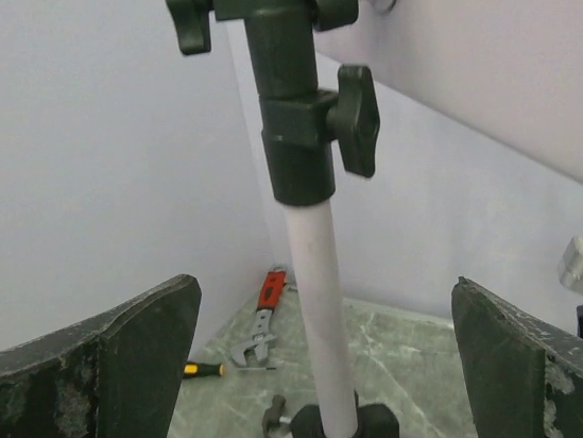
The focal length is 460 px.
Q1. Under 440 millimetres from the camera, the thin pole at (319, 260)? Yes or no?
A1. yes

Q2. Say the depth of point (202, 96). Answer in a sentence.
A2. It's about 674 millimetres away.

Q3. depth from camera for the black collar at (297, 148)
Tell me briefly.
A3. Looks like 160 millimetres.

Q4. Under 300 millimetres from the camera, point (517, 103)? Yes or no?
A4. yes

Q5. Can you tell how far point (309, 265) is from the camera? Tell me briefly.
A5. Close to 185 millimetres.

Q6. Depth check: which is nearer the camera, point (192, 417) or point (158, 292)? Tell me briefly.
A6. Looks like point (158, 292).

